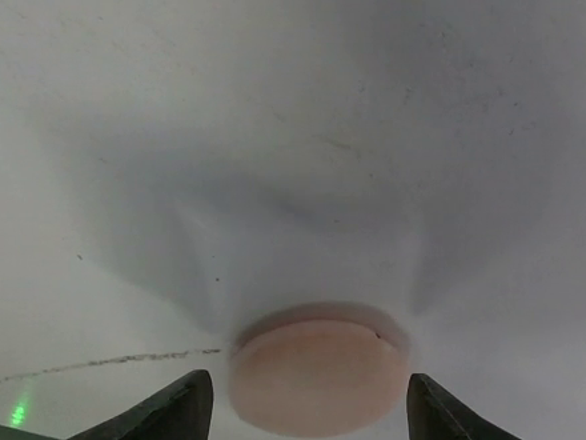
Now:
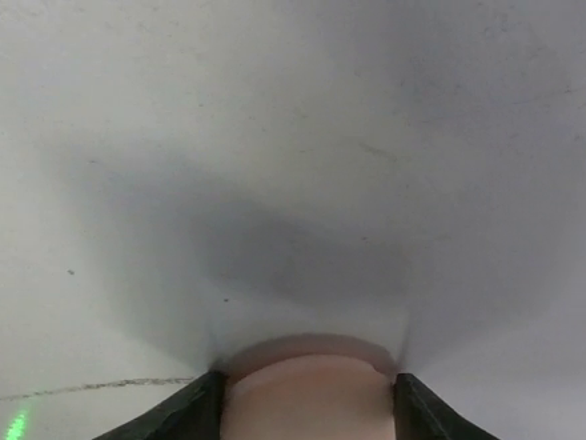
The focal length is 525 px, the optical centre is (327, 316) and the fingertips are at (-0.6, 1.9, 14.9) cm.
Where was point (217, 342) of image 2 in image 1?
[217, 316]
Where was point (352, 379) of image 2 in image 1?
[352, 342]
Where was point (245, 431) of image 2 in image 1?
[250, 392]
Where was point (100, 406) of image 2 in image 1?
[104, 381]
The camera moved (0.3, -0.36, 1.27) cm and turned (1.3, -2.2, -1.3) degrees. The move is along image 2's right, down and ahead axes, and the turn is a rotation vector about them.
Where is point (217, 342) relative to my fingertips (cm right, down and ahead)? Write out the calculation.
Same point in image 1: (217, 316)
Lens distortion: small
Corrected for the turn = (217, 316) rotated by (-1.3, 2.2, 1.3) degrees = (238, 326)
Shift in x = 238 - 217 = 21 px
Pixels from centre = 238 - 327 = -89 px
Depth = (focal length · move right - pixels from centre · move ahead) / shift = (525 · 0.3 - (-89) · 1.27) / 21 = (157.5 - (-113.03)) / 21 = 270.53 / 21 = 12.9 cm
Right of the camera = (x - centre x) · depth / focal length = (217 - 327) · 12.9 / 525 = -2.7 cm
Down from the camera = (y - centre y) · depth / focal length = (342 - 316) · 12.9 / 525 = 0.6 cm
From the fingertips = (right, down, depth) - fingertips = (-2.7, 0.6, 12.9) - (-0.6, 1.9, 14.9) = (-2.1, -1.3, -2.0) cm
Between the fingers? no
